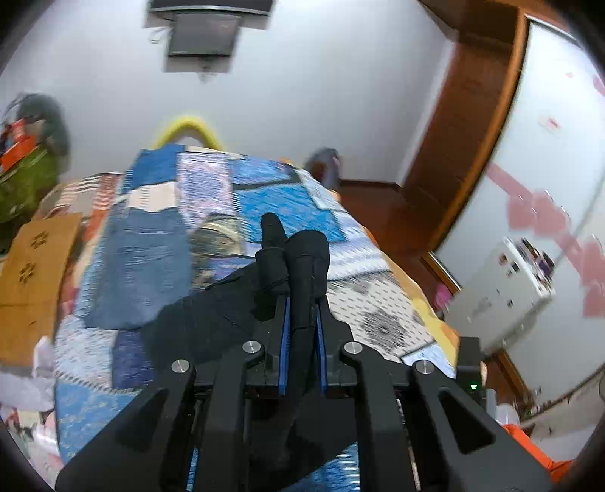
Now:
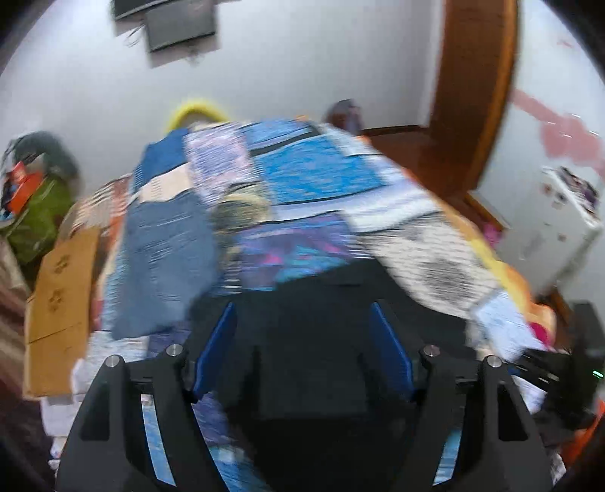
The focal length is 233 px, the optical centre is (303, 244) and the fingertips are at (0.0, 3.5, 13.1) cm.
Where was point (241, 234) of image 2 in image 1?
[214, 261]
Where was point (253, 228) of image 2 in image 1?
[224, 257]
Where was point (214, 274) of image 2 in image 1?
[186, 290]
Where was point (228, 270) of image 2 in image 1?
[199, 289]
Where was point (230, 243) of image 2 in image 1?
[203, 267]
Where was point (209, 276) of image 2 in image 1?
[181, 291]
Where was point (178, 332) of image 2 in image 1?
[145, 333]
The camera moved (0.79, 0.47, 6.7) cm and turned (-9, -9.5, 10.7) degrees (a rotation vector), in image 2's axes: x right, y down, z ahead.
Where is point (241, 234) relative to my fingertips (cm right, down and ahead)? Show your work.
In image 1: (214, 261)
Lens distortion: too large to triangulate
Estimated depth ≈ 36.3 cm
Right of the camera ≈ -9.8 cm
Down from the camera ≈ -1.5 cm
From the fingertips = (right, down, depth) − fingertips = (-9.8, -1.5, 36.3) − (0.0, 3.5, 13.1) = (-9.8, -5.0, 23.2) cm
Between the fingers? no
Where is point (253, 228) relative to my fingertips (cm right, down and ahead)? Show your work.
In image 1: (224, 257)
Lens distortion: too large to triangulate
Estimated depth ≈ 37.8 cm
Right of the camera ≈ -8.3 cm
Down from the camera ≈ -2.6 cm
From the fingertips = (right, down, depth) − fingertips = (-8.3, -2.6, 37.8) − (0.0, 3.5, 13.1) = (-8.3, -6.1, 24.7) cm
Between the fingers? no
